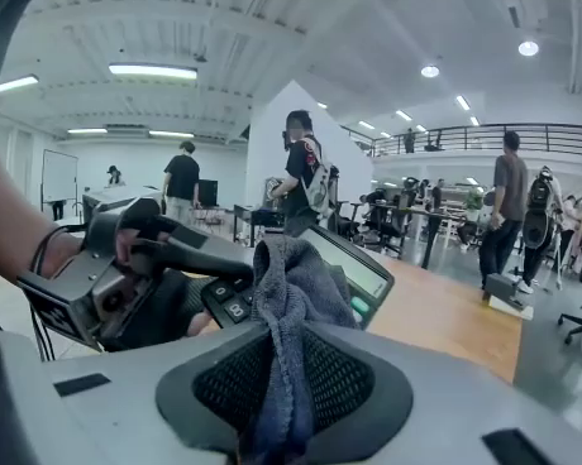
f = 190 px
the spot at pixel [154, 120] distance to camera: 150 inches
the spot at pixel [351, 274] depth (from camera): 7 inches
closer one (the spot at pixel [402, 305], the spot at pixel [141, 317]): the spot at pixel [141, 317]
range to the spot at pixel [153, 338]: 6 inches
